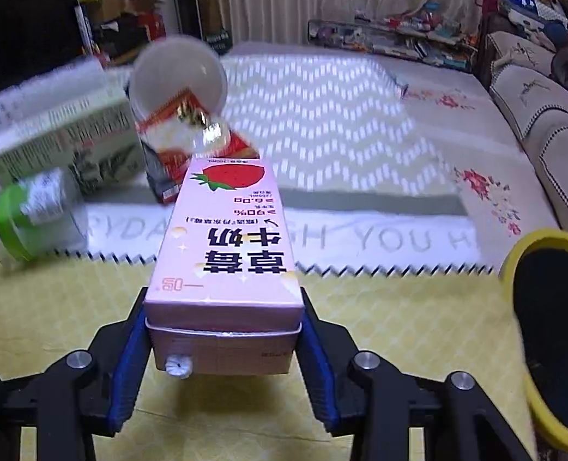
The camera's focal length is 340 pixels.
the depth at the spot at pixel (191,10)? Looks like 75.9 in.
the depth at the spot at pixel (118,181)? Looks like 9.9 in.
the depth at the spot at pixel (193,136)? Looks like 10.2 in.
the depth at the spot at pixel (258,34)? Looks like 98.3 in.
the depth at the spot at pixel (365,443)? Looks like 2.2 in.
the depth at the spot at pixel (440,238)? Looks like 8.6 in.
